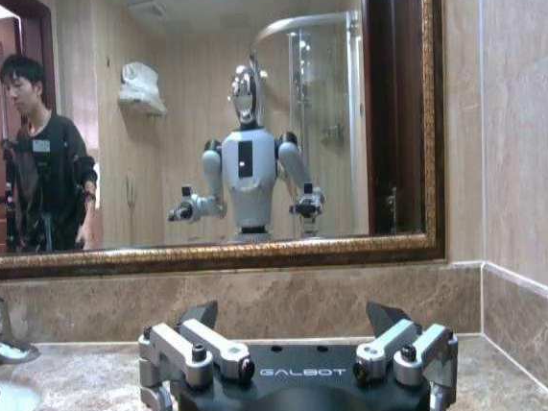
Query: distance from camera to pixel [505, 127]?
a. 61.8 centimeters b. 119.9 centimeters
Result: a. 61.8 centimeters
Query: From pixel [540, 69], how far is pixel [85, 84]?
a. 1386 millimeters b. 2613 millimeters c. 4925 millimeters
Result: b. 2613 millimeters
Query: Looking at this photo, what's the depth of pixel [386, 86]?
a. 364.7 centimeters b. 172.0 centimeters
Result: b. 172.0 centimeters
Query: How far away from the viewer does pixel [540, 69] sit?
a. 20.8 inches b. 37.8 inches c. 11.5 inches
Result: a. 20.8 inches
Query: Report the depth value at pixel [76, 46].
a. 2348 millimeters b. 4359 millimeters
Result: a. 2348 millimeters
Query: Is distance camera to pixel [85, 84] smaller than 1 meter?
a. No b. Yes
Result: a. No
